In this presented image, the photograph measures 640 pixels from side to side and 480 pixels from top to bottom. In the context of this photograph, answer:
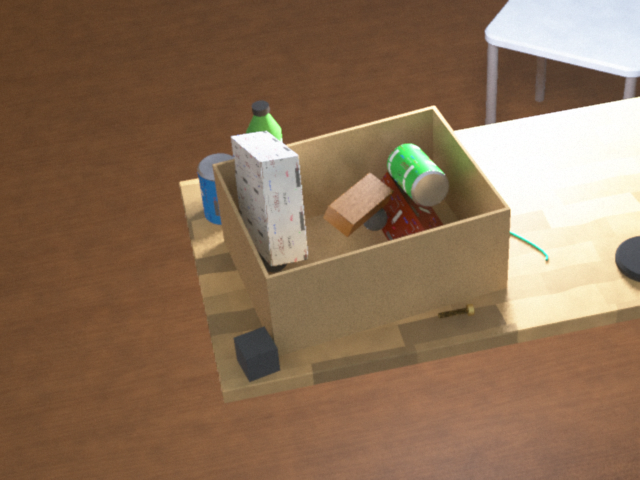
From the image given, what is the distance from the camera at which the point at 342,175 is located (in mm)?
2178

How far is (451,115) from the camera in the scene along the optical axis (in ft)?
12.51

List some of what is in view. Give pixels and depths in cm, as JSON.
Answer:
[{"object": "cube", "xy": [257, 354], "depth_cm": 190.6}, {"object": "bolt", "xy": [458, 311], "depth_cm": 200.2}]

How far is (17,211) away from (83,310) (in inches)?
19.29

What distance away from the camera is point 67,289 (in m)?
3.34

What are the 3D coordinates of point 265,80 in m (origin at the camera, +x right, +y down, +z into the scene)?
(-0.175, -0.513, 4.018)

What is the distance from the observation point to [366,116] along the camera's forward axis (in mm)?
3836

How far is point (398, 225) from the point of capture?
2.08m

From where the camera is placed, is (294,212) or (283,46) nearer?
(294,212)

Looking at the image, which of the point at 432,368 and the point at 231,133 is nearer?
the point at 432,368

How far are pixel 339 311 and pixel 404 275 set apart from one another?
0.12 meters

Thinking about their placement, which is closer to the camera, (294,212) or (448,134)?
(294,212)

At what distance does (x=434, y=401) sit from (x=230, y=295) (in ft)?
3.35

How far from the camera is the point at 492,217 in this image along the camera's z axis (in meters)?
1.94

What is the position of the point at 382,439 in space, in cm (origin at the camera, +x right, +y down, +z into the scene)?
(14.5, 46.1, 289.0)

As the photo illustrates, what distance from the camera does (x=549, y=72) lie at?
3.95 m

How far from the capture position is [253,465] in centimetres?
285.8

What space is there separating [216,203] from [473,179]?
1.484 feet
